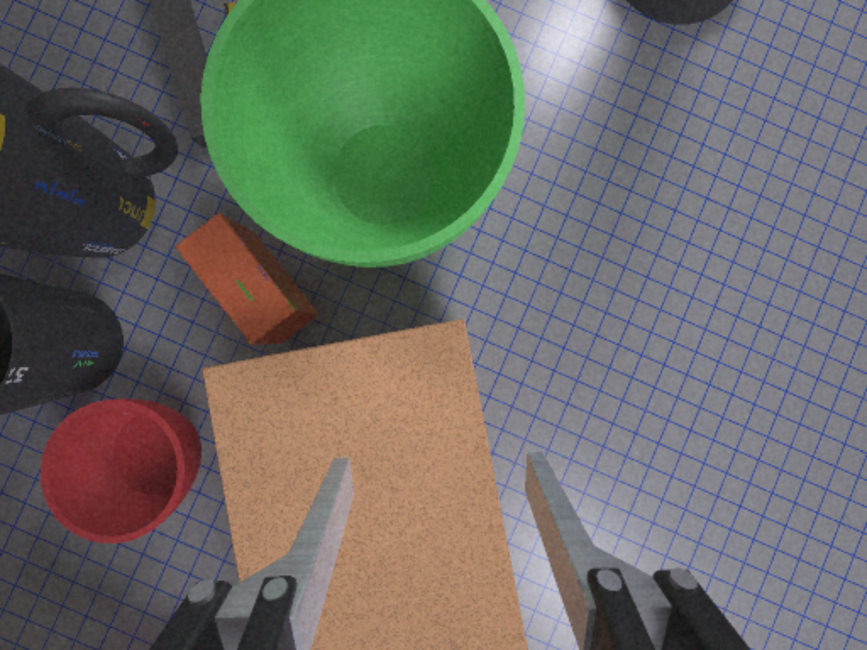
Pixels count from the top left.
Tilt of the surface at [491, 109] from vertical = 16°
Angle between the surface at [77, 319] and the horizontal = 84°
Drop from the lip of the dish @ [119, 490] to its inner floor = 0.028 m
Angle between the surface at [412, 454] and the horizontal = 0°
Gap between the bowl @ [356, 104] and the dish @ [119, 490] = 0.114 m
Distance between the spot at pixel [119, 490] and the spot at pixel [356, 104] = 0.264 m
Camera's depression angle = 88°
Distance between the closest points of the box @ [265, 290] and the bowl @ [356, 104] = 0.020 m
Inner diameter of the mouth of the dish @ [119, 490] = 0.066 m
